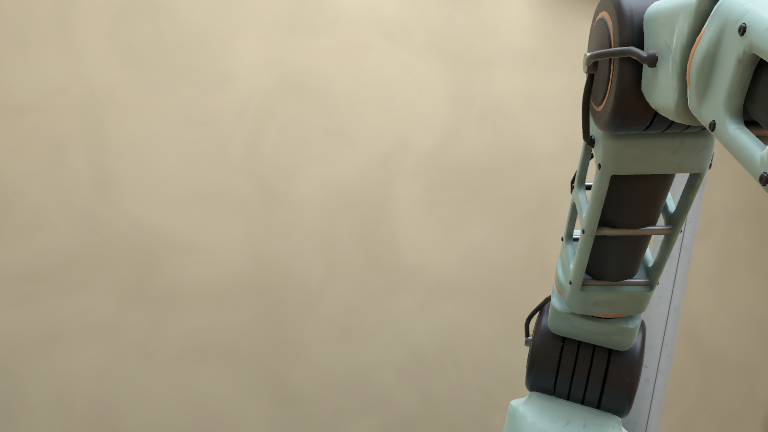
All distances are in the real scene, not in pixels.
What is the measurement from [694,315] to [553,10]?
1189 millimetres

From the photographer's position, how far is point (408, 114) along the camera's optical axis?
1.79 m

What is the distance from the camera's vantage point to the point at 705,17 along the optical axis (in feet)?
0.95

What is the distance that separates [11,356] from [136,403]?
1.108 ft

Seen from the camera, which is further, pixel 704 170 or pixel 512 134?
pixel 512 134

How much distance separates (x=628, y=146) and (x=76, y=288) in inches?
59.70

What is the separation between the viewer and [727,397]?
6.795 feet

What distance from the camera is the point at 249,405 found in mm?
1642

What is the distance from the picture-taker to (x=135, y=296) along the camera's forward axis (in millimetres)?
1573

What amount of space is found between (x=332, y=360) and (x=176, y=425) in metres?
0.47

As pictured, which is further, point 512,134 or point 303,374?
point 512,134

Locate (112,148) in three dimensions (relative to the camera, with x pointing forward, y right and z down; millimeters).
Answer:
(1571, -747, -186)

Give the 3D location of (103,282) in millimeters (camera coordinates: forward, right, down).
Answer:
(1554, -764, 181)

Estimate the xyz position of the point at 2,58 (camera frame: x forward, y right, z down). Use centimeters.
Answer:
(150.9, -100.9, -41.7)

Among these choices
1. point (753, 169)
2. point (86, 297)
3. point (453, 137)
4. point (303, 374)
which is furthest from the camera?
point (453, 137)

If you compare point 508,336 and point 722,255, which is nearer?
point 508,336

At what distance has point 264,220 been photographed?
1.67m

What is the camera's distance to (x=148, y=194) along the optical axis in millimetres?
1591

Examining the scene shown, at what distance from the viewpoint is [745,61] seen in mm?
253

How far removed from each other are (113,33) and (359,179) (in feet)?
2.62

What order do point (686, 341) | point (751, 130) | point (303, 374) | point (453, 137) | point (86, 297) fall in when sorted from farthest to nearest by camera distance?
1. point (686, 341)
2. point (453, 137)
3. point (303, 374)
4. point (86, 297)
5. point (751, 130)

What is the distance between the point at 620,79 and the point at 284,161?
1389mm

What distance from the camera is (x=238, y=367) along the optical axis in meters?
1.64
